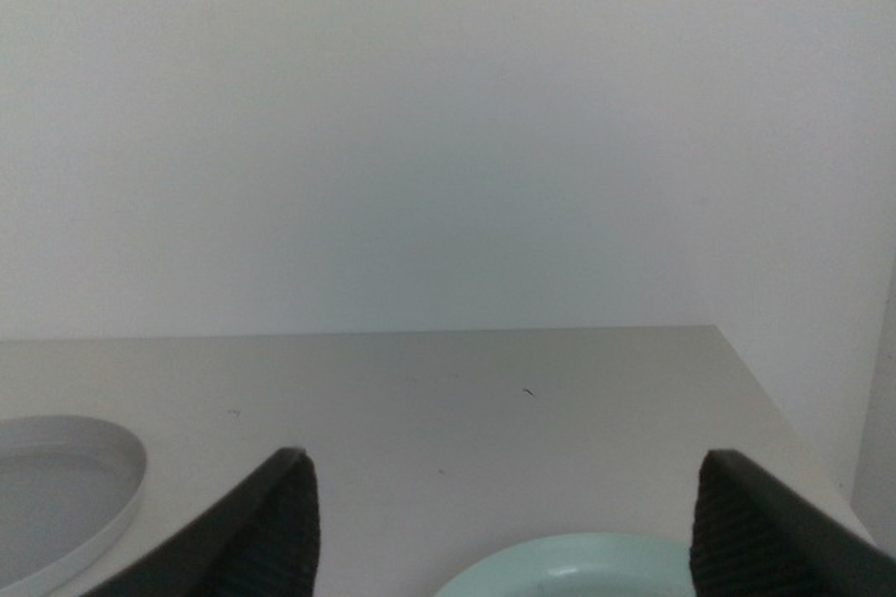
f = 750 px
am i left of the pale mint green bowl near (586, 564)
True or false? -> true
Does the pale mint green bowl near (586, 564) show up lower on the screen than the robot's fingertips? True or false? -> True.
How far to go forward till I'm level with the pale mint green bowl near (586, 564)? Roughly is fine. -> Still 20 centimetres.
